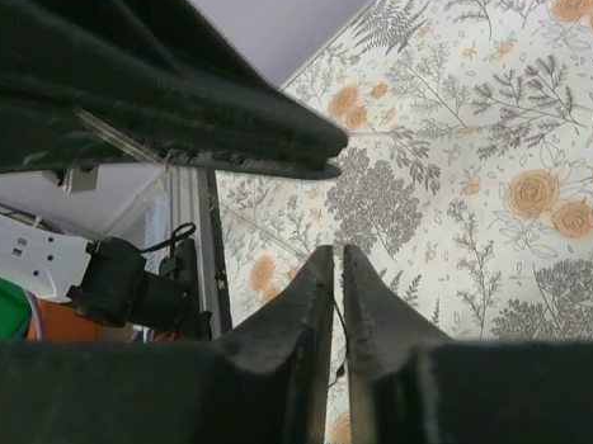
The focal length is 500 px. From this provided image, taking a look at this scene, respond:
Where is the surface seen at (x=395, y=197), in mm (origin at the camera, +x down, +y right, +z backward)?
(-23, 93, -461)

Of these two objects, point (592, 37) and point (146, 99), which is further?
point (592, 37)

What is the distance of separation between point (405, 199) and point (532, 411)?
0.430m

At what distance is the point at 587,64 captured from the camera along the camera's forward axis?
0.368m

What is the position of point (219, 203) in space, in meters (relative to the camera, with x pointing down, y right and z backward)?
(-0.026, -0.105, -0.691)

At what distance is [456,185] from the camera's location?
0.415 metres

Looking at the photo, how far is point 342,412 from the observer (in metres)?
0.410

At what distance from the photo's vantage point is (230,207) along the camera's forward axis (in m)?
0.666

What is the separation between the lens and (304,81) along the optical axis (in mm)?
665

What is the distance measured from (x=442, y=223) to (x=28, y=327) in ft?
1.833

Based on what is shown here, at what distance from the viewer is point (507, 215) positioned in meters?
0.370

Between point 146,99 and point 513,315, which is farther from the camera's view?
point 513,315

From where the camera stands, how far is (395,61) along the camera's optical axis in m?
0.542

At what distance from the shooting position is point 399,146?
0.485m

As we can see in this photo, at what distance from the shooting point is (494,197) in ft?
1.260

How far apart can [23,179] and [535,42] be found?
774 mm

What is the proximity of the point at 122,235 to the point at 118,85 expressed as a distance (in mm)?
816

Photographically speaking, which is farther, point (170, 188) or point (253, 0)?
point (170, 188)

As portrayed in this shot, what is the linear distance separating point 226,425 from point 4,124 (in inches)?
3.40

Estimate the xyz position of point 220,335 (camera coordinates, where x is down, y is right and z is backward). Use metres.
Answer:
(0.126, -0.084, -0.570)

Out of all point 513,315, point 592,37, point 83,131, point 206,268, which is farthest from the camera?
point 206,268

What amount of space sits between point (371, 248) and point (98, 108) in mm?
375

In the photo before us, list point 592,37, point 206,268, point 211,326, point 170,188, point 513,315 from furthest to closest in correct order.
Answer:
point 170,188 > point 206,268 > point 211,326 > point 592,37 > point 513,315
